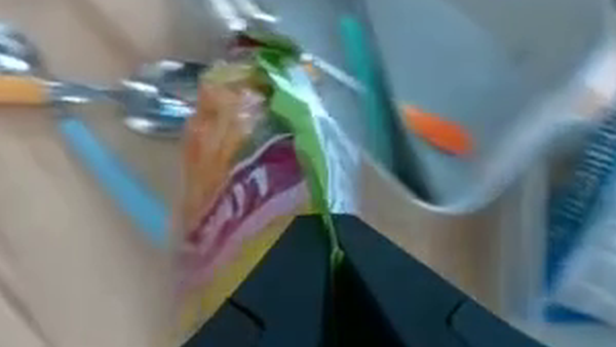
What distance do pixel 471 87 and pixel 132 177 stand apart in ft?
0.619

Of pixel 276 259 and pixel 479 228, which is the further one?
pixel 479 228

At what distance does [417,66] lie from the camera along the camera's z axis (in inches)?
14.59

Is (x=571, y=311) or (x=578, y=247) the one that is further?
(x=571, y=311)

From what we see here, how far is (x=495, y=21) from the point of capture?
369 millimetres

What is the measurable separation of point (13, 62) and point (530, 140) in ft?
0.833

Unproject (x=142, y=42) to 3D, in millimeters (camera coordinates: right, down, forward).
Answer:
(-91, -72, 359)

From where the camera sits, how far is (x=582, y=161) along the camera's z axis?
12.09 inches

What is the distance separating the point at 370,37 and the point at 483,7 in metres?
0.066

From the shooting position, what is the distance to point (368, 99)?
0.349m

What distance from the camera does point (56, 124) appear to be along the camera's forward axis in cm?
34.2

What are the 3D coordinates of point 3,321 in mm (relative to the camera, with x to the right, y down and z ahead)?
(-146, 70, 316)

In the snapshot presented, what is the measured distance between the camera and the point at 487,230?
1.162 feet

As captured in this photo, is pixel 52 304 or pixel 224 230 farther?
pixel 52 304

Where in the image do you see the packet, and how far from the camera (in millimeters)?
(249, 191), 117 millimeters

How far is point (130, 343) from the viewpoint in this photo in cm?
32.1

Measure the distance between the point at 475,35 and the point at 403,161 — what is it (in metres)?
0.093

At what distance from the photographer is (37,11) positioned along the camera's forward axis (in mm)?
357

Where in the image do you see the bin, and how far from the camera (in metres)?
(444,42), 0.376 metres
